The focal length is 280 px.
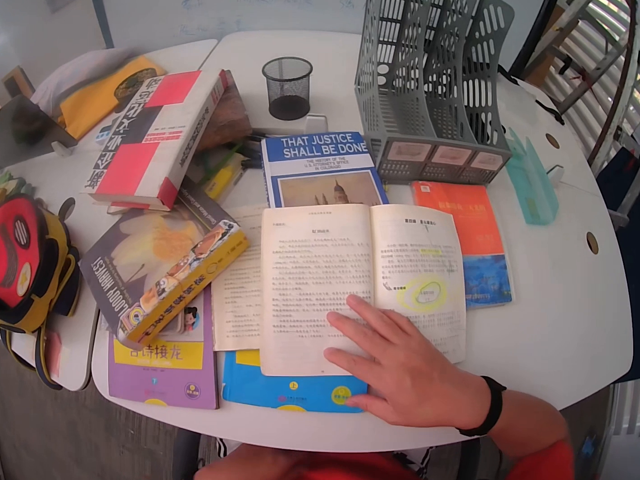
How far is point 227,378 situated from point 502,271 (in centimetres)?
43.1

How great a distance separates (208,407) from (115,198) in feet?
0.994

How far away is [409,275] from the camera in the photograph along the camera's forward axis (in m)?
0.321

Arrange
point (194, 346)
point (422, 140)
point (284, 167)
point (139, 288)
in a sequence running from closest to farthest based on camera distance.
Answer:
point (139, 288), point (194, 346), point (422, 140), point (284, 167)

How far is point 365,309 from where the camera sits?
0.981 feet

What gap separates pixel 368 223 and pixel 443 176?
7.48 inches

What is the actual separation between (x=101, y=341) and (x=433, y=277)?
1.583ft

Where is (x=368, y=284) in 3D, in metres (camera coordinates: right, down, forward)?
(0.058, 0.053, 0.322)

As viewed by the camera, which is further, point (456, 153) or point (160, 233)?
point (456, 153)

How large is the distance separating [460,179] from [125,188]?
1.717 ft

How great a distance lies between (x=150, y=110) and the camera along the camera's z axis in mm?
362

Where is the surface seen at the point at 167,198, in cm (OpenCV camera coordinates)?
(-19.3, -5.5, 31.1)

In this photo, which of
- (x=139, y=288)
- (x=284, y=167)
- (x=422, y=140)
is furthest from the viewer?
(x=284, y=167)

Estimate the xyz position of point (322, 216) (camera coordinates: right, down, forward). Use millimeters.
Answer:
(3, -29, 334)

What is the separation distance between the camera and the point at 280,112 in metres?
0.494

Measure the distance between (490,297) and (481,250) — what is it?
81 mm

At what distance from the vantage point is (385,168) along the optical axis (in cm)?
41.1

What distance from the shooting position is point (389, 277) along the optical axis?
0.323 m

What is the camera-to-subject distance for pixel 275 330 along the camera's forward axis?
310mm

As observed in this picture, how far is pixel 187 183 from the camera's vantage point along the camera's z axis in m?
0.356

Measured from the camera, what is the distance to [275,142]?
0.416 meters

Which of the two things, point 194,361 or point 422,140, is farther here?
point 422,140
